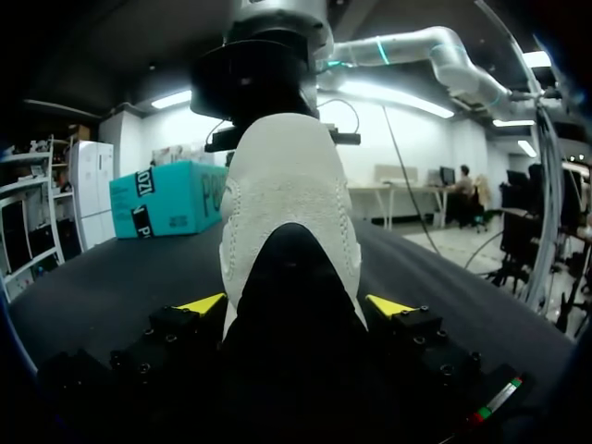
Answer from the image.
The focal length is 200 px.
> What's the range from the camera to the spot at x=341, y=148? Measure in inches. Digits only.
119.6
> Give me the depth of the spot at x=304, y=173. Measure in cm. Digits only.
8.7
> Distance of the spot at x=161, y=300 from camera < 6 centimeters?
no
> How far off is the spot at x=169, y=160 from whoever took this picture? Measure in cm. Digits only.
273.6
